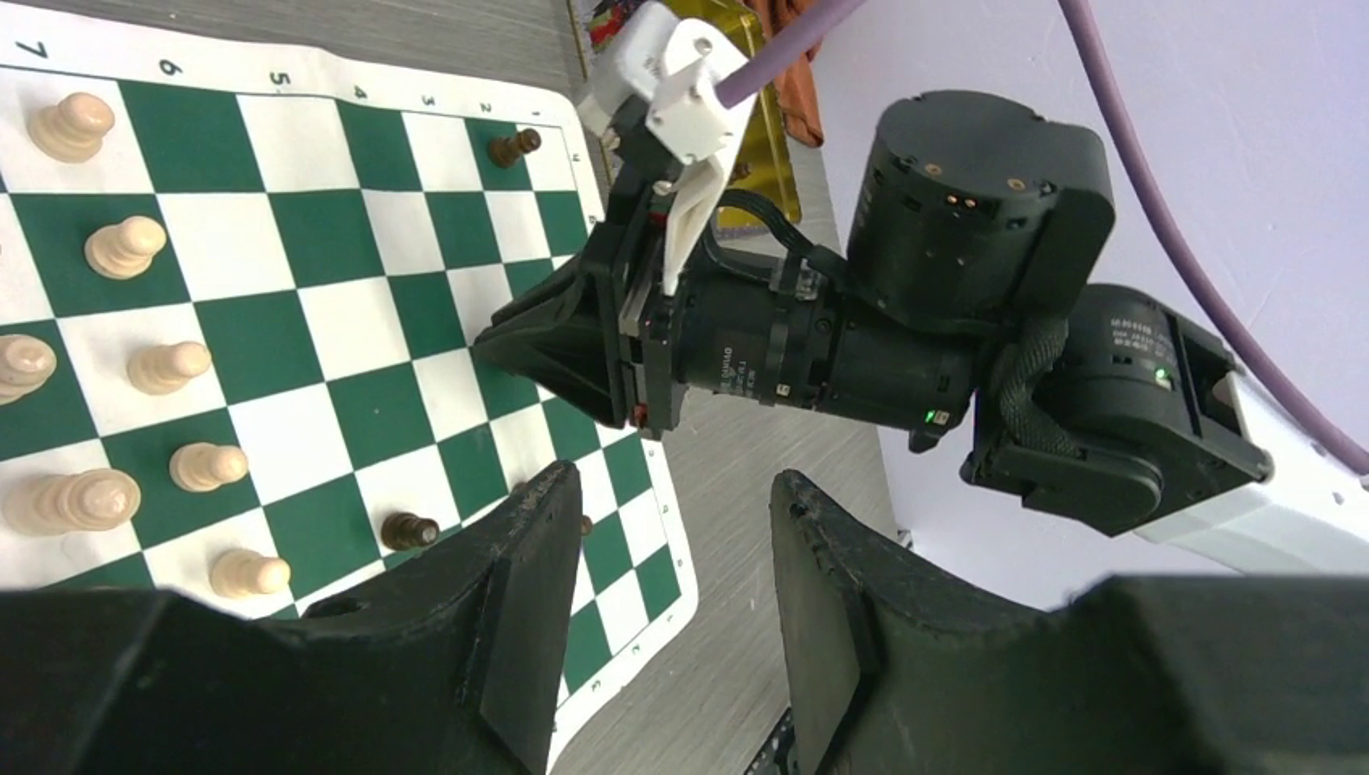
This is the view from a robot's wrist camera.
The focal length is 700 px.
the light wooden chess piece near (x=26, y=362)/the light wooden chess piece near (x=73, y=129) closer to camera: the light wooden chess piece near (x=26, y=362)
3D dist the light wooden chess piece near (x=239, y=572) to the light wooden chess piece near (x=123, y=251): 10.6 cm
